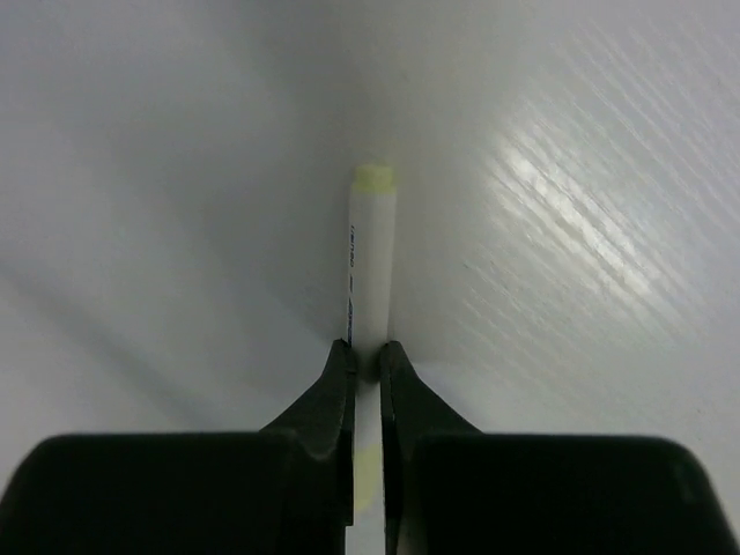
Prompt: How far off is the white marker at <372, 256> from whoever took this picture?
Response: It's roughly 13.3 cm from the lens.

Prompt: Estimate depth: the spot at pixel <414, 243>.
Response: It's 13.6 cm away.

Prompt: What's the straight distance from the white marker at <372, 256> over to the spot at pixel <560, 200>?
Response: Close to 5.5 cm.

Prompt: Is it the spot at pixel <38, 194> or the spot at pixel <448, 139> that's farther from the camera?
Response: That's the spot at pixel <38, 194>.

